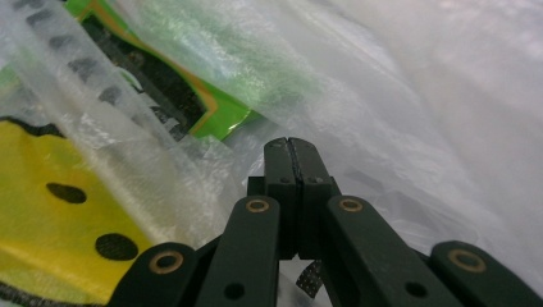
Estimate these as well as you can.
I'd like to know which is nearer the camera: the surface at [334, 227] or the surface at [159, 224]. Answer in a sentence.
I'd say the surface at [334, 227].
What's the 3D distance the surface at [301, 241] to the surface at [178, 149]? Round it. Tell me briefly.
Approximately 6 centimetres.
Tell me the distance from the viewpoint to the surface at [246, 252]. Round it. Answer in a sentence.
The surface at [246, 252] sits about 6 centimetres away.
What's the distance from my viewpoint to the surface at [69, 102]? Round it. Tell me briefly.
About 12 centimetres from the camera.
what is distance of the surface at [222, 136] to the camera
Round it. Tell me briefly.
Looks like 11 centimetres.
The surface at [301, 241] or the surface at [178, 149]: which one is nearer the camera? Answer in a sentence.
It looks like the surface at [301, 241] is nearer.
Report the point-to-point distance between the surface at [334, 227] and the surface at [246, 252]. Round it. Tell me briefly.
Roughly 2 centimetres in a straight line.
